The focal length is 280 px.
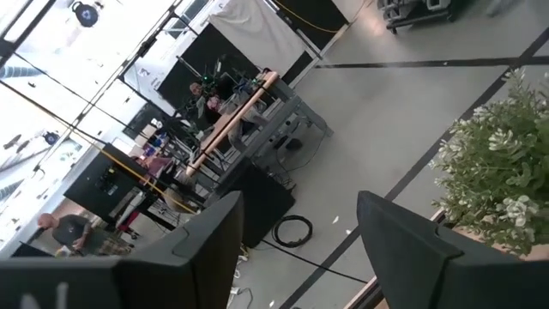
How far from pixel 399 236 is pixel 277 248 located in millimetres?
2451

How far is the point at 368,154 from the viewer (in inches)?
90.30

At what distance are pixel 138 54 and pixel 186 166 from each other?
196.9cm

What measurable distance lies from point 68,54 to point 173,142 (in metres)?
1.898

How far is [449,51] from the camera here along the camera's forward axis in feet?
7.756

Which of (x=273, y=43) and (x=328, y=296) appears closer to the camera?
(x=328, y=296)

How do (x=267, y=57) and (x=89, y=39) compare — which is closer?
(x=89, y=39)

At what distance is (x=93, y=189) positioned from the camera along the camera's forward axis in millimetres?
2615

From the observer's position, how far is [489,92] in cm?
177.8

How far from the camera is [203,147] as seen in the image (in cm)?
292.0

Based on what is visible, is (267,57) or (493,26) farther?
(267,57)

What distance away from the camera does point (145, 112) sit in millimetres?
4011

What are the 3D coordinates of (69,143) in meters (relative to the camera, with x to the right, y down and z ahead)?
(-2.860, -0.183, 3.784)

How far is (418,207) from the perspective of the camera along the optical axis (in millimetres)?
1625

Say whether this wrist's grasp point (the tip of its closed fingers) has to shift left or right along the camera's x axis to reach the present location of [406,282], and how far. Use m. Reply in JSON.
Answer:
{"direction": "right", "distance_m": 0.025}

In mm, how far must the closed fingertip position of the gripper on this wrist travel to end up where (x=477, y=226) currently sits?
272

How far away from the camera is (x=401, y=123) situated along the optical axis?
87.82 inches

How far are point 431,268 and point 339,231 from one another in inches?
79.49

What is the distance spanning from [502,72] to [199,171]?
273.8 cm

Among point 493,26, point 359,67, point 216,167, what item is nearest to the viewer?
point 493,26

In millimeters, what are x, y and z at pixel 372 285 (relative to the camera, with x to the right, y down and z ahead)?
(159, 213, 459)

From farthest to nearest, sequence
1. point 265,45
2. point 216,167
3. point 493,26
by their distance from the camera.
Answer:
1. point 265,45
2. point 216,167
3. point 493,26

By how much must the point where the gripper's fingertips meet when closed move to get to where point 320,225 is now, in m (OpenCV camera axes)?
(0.328, 0.511, 2.050)

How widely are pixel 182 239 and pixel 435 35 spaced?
10.774 ft

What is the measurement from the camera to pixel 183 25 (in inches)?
156.24

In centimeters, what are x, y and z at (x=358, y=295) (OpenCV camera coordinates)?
(13.9, 23.4, 46.7)

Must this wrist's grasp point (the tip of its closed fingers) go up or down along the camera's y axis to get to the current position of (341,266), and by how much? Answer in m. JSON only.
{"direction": "down", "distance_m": 0.679}
